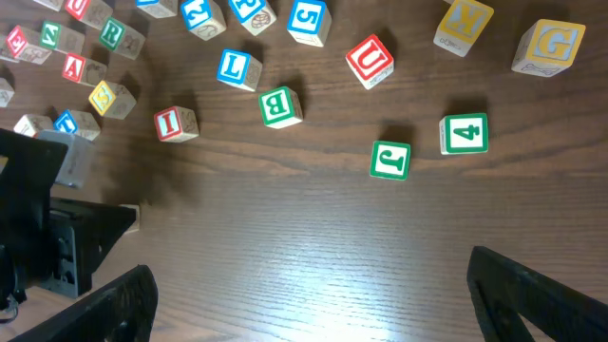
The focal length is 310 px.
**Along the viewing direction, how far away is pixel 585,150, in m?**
It's about 0.242 meters away.

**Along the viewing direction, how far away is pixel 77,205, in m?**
It's about 0.279 meters away.

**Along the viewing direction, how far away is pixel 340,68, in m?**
It's about 0.296 meters away.

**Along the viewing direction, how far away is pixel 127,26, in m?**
It's about 0.347 meters away.

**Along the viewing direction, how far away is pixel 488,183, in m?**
It's about 0.262 meters away.

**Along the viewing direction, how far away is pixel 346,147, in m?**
It's about 0.296 meters away.

